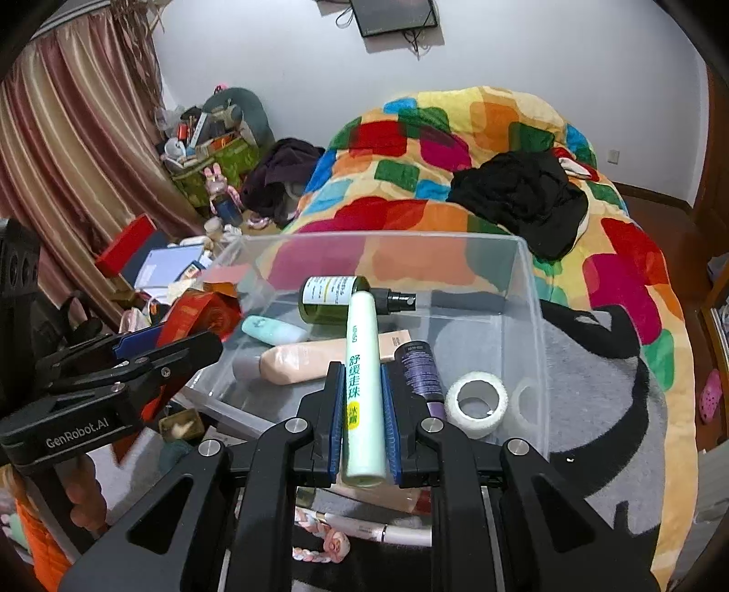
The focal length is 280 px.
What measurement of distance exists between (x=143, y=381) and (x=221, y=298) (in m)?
0.078

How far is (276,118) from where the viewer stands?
1.476 meters

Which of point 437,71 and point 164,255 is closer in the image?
point 164,255

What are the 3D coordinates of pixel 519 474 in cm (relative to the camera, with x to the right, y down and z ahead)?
(4.2, 4.4, 5.4)

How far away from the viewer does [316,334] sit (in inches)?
9.60

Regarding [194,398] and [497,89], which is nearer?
[194,398]

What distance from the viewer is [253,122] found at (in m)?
1.392

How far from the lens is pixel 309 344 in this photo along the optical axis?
0.695 ft

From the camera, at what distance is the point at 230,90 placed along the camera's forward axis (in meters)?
1.288

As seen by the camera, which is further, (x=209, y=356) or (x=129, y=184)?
(x=129, y=184)

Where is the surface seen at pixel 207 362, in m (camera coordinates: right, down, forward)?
(-0.081, 0.032, 0.134)

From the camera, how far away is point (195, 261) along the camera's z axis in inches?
29.18

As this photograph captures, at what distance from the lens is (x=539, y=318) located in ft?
0.400

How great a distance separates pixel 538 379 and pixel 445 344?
0.110 metres

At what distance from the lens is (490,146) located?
0.601 metres

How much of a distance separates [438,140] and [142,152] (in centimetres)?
178.6

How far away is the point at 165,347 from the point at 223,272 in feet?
0.456
